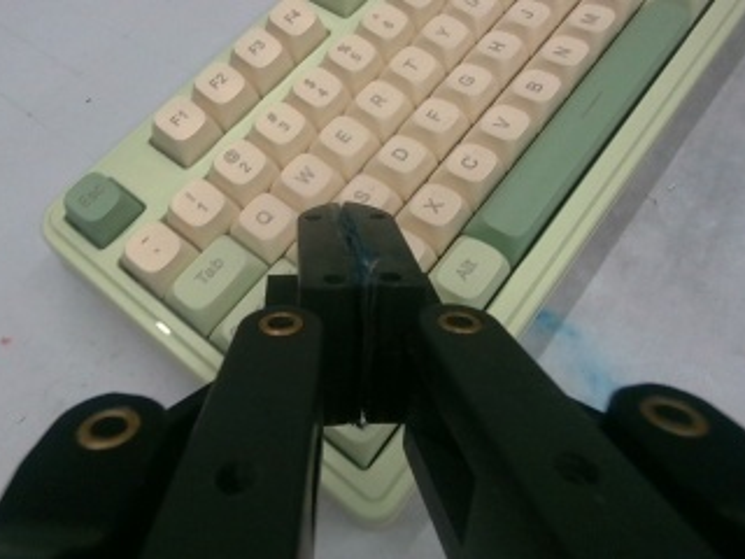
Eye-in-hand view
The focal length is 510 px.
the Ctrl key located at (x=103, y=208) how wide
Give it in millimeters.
19 mm.
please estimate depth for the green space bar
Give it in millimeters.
144 mm.
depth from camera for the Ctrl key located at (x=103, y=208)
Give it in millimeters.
153 mm.
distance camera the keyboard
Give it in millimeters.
165 mm.
